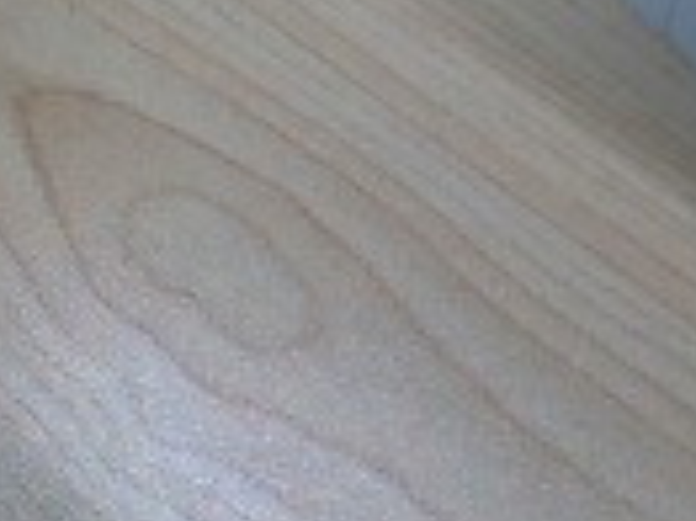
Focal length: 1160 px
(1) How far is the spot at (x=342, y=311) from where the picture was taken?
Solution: 115 mm, roughly.
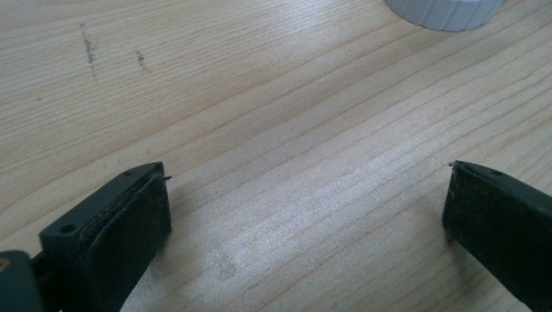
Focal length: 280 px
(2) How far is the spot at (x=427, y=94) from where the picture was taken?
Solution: 120 mm, roughly.
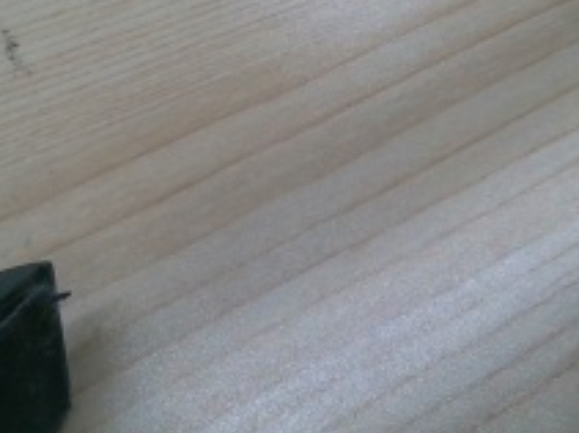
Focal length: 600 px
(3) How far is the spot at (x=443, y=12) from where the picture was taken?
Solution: 136 mm, roughly.
